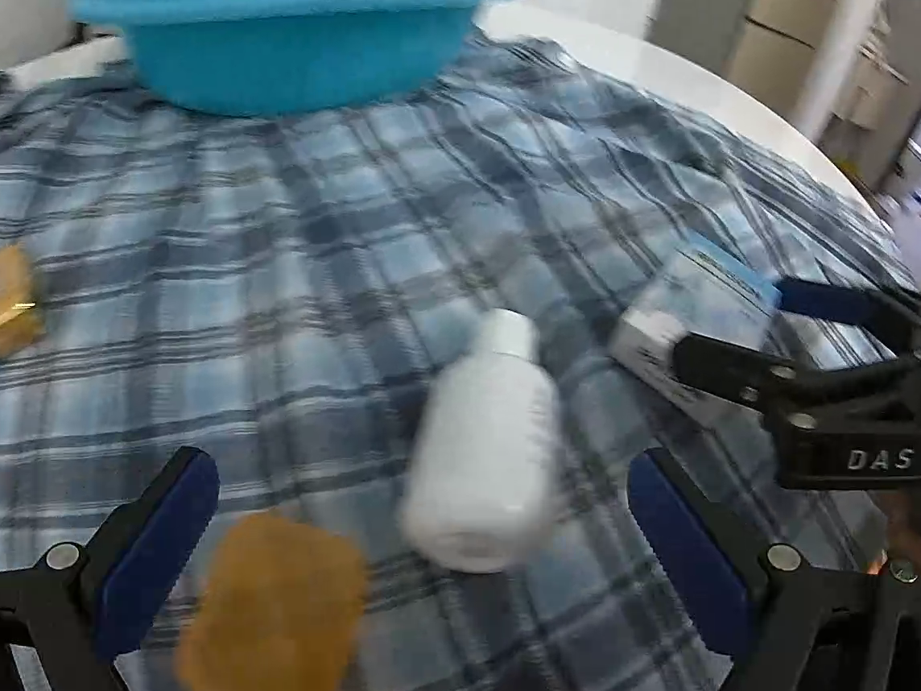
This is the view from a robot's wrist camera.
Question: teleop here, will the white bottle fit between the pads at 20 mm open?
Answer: no

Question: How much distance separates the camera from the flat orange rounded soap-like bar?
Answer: 112 mm

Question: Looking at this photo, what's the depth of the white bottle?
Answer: 117 mm

